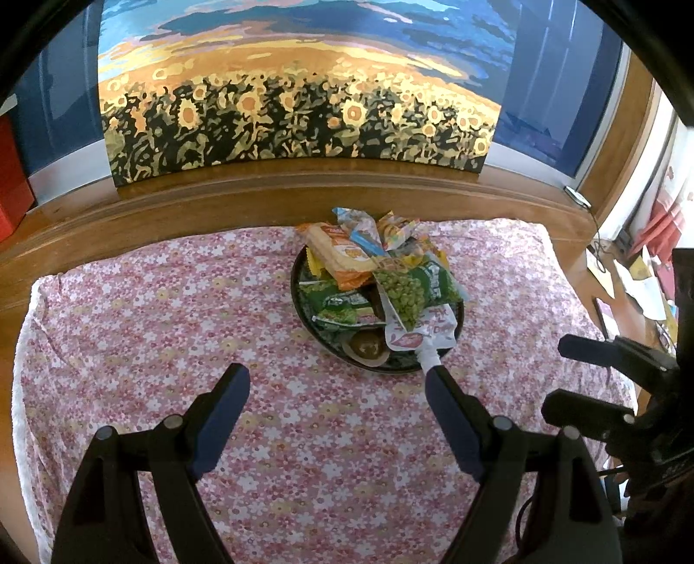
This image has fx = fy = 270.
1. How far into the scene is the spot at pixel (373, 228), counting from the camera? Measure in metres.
0.252 m.
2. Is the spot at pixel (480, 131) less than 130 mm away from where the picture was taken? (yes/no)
No.
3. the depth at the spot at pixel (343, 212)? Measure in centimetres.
25.8 cm.
